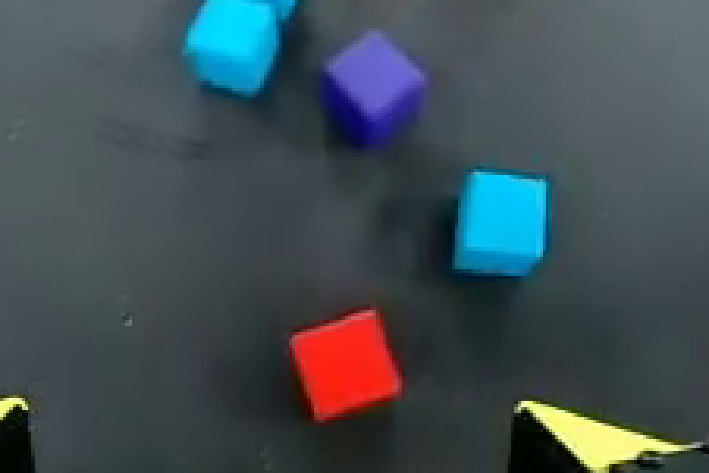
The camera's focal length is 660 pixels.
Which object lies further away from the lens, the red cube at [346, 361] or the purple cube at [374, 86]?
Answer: The purple cube.
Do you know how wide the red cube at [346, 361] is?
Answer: Around 3.1 cm.
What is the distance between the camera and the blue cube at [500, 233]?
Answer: Around 22.9 cm.
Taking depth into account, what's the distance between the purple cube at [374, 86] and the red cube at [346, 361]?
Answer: Around 10.8 cm.
